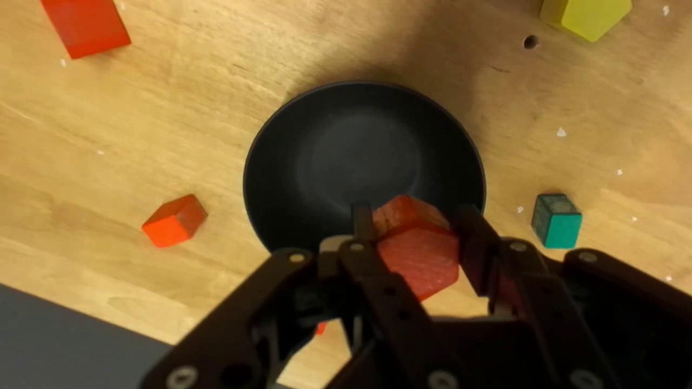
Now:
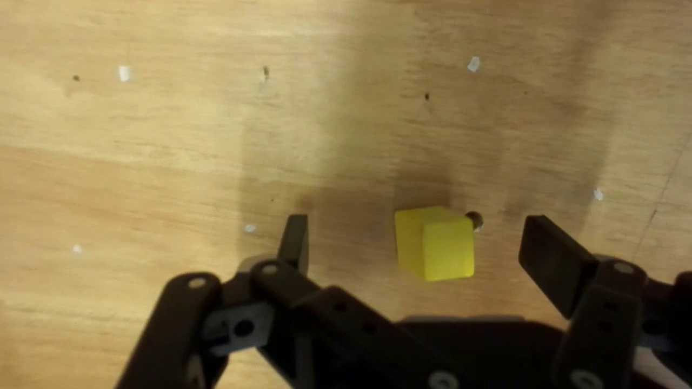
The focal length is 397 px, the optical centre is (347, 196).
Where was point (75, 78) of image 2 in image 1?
out of view
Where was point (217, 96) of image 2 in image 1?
out of view
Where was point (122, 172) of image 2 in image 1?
out of view
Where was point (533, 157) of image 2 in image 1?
out of view
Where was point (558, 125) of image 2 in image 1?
out of view
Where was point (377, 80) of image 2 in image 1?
out of view
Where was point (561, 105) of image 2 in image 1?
out of view
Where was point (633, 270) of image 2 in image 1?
on the gripper
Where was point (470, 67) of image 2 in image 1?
out of view
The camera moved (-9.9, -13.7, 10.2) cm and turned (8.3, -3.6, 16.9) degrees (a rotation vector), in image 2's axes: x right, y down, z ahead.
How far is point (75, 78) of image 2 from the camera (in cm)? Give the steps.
In image 1: out of view, so can't triangulate
Depth by eye ~ 16.2 cm
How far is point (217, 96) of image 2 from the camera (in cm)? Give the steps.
In image 1: out of view, so can't triangulate
Depth by eye ~ 16.4 cm
